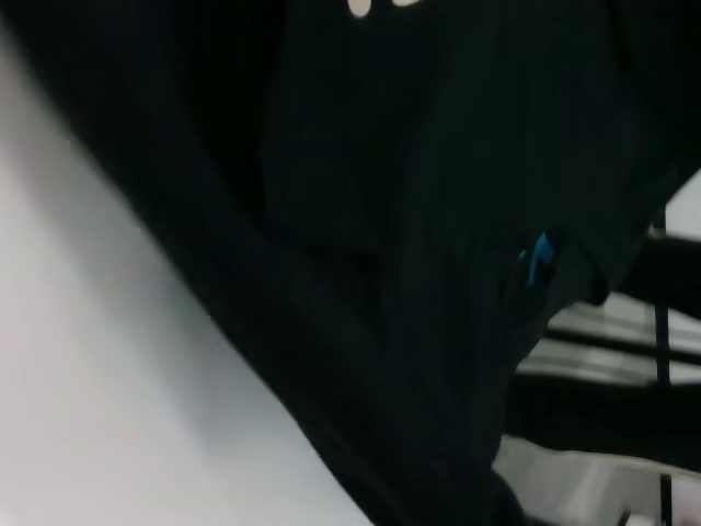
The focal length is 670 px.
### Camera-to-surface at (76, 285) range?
0.172 m

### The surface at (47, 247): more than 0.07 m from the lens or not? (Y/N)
Y

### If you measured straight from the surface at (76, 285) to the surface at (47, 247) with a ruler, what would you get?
0.012 m

